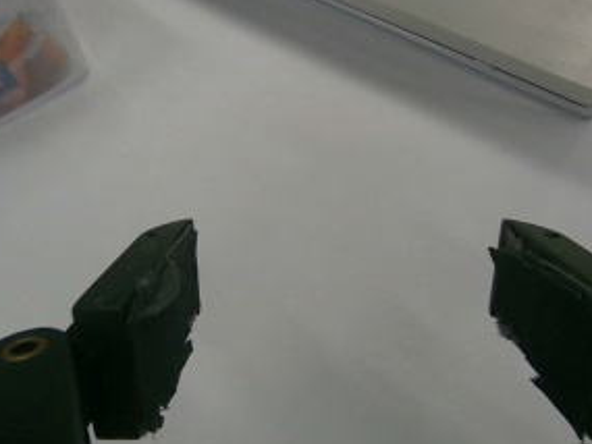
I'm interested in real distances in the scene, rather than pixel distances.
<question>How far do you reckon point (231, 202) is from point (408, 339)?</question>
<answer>Somewhere around 95 mm.</answer>
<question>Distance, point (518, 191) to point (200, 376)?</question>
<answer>Around 153 mm, point to point.</answer>
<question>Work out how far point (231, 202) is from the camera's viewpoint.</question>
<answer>The camera is 202 mm from point (231, 202).</answer>
